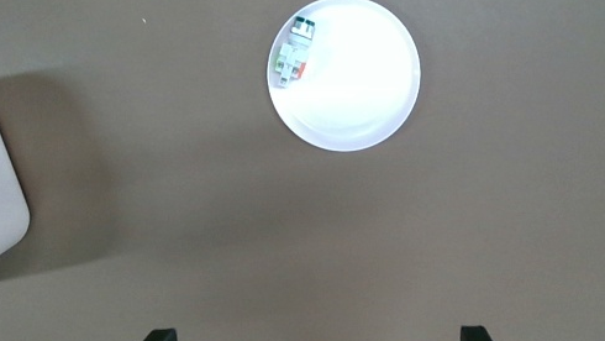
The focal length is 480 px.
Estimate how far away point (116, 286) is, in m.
0.65
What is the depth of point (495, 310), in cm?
66.0
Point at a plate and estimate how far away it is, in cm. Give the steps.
Position in the image: (352, 98)
Edge pixels: (267, 74), (420, 74)
Span in pixels = 420 - 267 = 153 px
True span ≈ 18.5 cm
Distance from the camera = focal length · true span / span in pixels = 480 · 18.5 / 153 = 58.0 cm
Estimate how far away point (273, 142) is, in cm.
61.0
